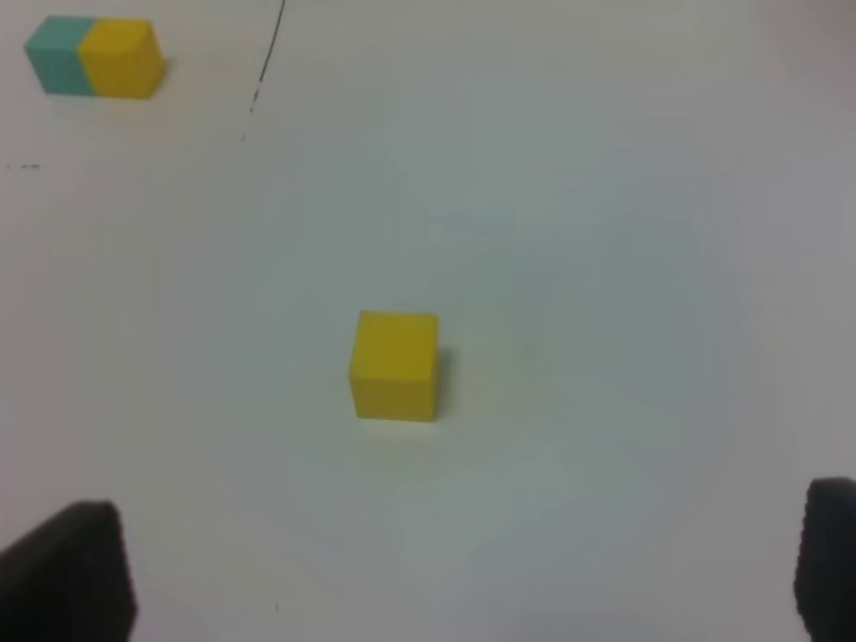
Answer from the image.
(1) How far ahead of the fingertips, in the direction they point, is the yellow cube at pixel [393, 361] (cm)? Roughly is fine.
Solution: 25
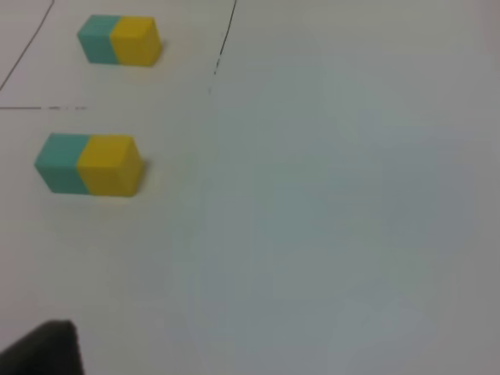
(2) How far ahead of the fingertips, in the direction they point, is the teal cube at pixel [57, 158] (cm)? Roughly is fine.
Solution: 34
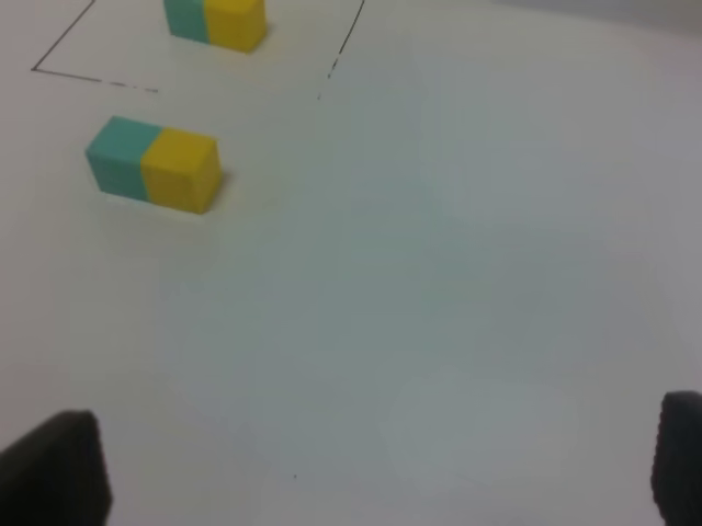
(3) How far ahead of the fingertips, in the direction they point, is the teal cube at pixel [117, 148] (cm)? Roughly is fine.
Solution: 35
